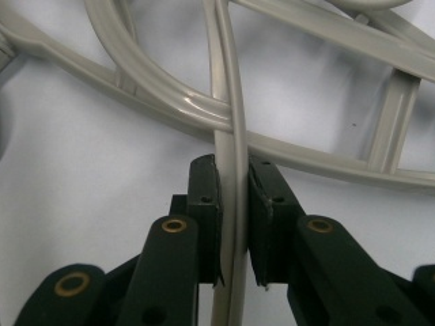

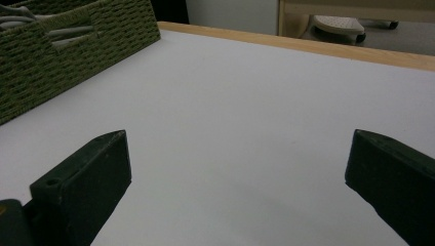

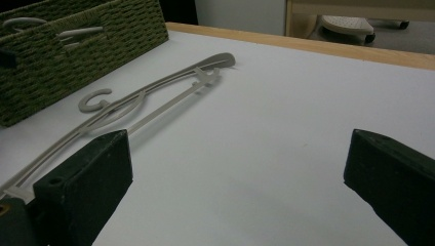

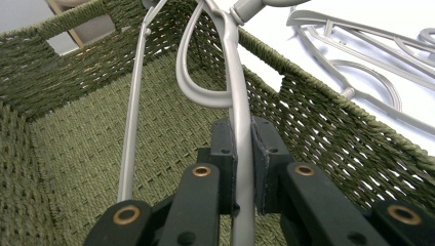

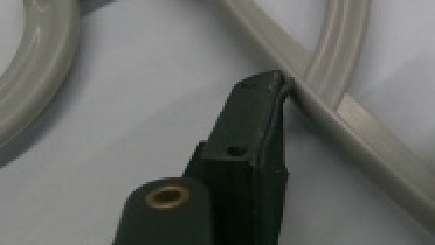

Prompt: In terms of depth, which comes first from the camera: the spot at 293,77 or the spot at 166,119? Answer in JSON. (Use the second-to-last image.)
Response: {"estimate": "spot at 293,77"}

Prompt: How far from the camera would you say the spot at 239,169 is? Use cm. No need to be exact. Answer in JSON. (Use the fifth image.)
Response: {"estimate_cm": 7}

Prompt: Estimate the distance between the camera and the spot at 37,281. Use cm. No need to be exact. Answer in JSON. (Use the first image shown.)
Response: {"estimate_cm": 11}

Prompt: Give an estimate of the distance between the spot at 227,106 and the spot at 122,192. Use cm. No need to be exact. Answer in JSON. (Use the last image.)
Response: {"estimate_cm": 4}

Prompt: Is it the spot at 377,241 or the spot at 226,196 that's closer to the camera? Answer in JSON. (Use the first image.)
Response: {"estimate": "spot at 226,196"}

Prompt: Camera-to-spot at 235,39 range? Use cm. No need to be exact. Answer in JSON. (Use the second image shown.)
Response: {"estimate_cm": 50}

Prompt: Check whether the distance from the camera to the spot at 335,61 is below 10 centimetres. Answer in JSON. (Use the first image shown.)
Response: {"estimate": false}

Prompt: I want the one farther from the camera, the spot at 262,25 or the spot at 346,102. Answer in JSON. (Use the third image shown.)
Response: {"estimate": "spot at 262,25"}

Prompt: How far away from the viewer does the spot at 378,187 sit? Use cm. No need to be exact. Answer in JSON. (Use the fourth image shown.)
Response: {"estimate_cm": 17}

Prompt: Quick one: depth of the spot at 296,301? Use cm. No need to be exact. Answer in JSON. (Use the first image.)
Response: {"estimate_cm": 7}

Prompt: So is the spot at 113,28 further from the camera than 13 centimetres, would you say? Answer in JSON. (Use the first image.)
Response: {"estimate": false}

